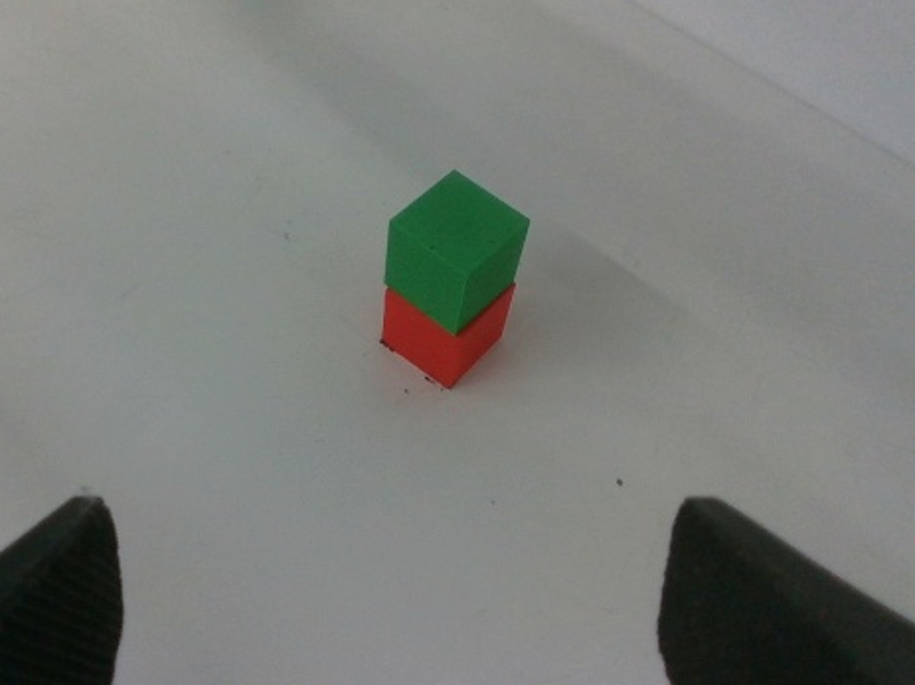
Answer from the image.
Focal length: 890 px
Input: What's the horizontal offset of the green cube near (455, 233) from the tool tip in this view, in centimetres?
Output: right by 4.8 centimetres
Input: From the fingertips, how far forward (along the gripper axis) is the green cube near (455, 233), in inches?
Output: 12.7 inches
